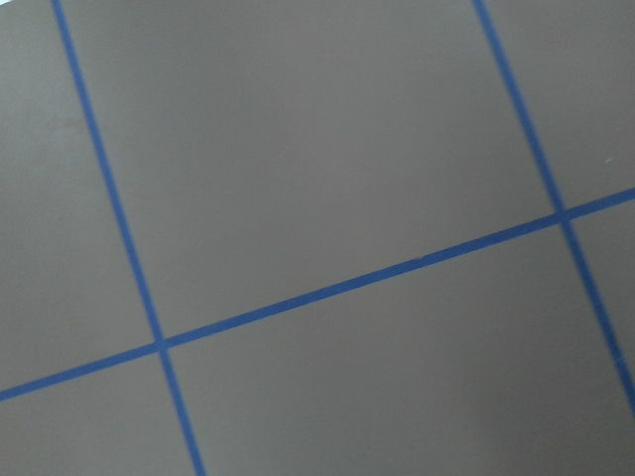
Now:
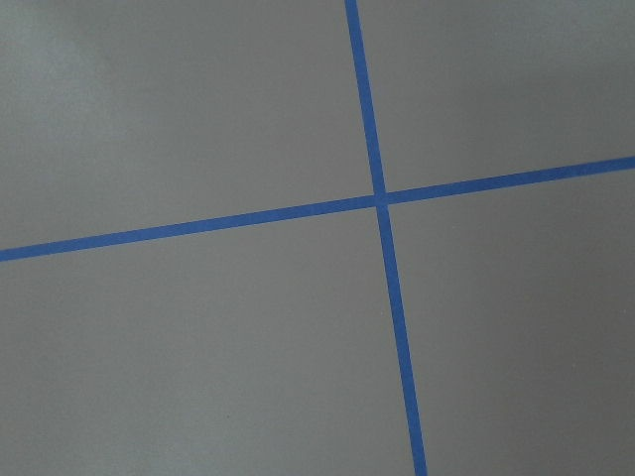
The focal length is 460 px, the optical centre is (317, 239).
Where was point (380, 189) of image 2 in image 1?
[160, 336]
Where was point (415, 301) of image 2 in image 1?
[203, 427]
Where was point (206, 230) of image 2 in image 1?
[29, 391]
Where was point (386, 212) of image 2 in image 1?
[168, 355]
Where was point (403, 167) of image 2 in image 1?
[176, 314]
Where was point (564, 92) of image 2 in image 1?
[296, 230]
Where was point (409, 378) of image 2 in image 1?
out of view
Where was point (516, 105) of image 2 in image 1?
[259, 248]
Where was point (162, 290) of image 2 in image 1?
[3, 446]
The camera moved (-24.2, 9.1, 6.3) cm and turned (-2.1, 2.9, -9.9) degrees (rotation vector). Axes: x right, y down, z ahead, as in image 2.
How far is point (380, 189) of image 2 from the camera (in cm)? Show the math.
Same point in image 1: (160, 336)
Lens distortion: small
Without the rotation = (160, 336) rotated by (2.1, -2.9, 9.9) degrees = (121, 290)
Parallax in x = 121 − 380 = -259 px
Pixels from centre = 121 − 317 = -196 px
Depth = (focal length × move right − pixels from centre × move ahead) / parallax = (460 × (-24.2) − (-196) × 6.3) / (-259) = (-11132 − (-1234.8)) / (-259) = -9897.2 / (-259) = 38.2 cm
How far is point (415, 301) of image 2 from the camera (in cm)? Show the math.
Same point in image 1: (203, 427)
Lens distortion: small
Without the rotation = (203, 427) rotated by (2.1, -2.9, 9.9) degrees = (150, 386)
Parallax in x = 150 − 415 = -265 px
Pixels from centre = 150 − 317 = -167 px
Depth = (focal length × move right − pixels from centre × move ahead) / parallax = (460 × (-24.2) − (-167) × 6.3) / (-265) = (-11132 − (-1052.1)) / (-265) = -10079.9 / (-265) = 38.0 cm
